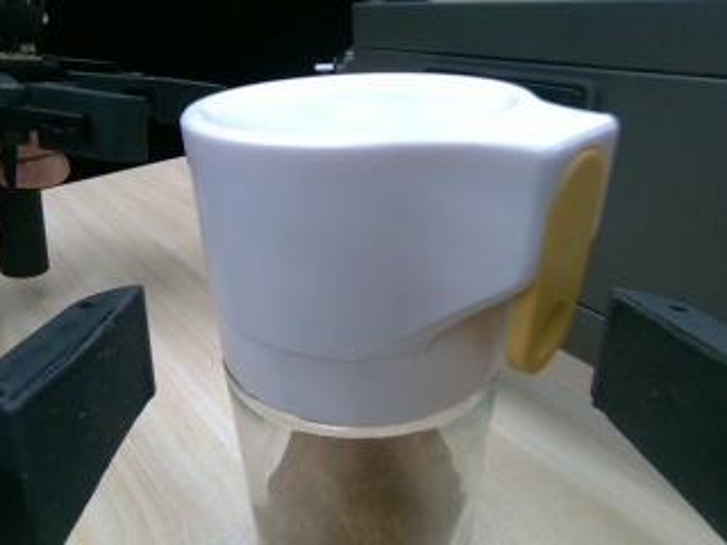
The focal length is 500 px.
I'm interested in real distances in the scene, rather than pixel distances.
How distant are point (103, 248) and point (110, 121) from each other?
0.202 metres

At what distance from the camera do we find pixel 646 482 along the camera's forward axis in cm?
17.9

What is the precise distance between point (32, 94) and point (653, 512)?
10.38 inches

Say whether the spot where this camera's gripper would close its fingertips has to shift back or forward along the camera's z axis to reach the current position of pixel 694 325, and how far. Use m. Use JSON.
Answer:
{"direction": "back", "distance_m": 0.032}

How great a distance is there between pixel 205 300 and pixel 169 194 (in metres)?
0.202

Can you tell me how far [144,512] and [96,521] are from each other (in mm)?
16

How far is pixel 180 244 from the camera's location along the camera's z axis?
356 millimetres

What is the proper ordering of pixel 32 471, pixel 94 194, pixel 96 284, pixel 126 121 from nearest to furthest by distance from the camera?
pixel 32 471 → pixel 126 121 → pixel 96 284 → pixel 94 194

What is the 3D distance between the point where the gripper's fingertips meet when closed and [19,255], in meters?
0.218

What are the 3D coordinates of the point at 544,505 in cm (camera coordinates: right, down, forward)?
(6.1, 7.9, 17.2)

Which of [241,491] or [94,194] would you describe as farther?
[94,194]

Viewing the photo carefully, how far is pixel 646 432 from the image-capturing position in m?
0.087

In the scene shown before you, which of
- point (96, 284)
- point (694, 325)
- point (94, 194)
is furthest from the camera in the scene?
point (94, 194)

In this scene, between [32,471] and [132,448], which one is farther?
[132,448]

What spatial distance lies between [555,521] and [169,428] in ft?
0.490

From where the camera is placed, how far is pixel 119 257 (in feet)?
1.101

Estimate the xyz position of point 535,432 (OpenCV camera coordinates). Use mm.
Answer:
(67, 63, 199)

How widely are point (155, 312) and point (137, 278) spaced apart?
0.158 feet

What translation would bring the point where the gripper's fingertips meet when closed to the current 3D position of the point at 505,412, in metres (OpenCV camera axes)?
(0.058, 0.051, 0.095)

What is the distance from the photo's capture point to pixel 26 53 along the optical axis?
21.2 cm

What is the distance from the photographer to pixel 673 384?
8.1 centimetres

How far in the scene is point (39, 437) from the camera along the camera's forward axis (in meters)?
0.060

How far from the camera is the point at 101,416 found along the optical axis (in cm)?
7.4

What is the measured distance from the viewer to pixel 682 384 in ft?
0.261

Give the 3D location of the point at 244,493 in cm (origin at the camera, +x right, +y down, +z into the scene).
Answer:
(-4.4, 8.1, 17.7)

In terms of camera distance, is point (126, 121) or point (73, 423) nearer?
point (73, 423)

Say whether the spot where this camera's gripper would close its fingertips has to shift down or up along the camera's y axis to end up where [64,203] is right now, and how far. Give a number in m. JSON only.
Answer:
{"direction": "up", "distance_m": 0.069}
